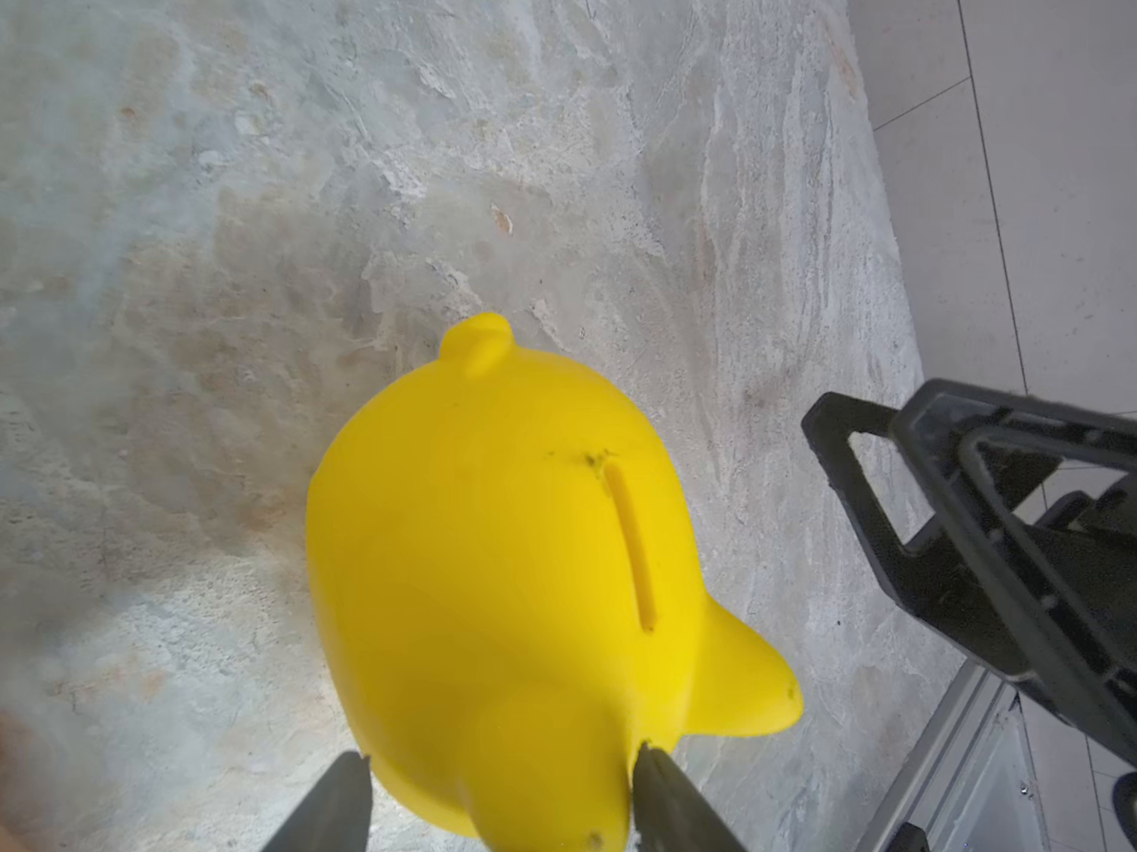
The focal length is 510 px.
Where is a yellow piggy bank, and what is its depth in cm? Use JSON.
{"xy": [530, 639], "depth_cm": 9.1}
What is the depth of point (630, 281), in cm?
23.6
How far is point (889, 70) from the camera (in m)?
0.384
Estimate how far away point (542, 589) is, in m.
0.093
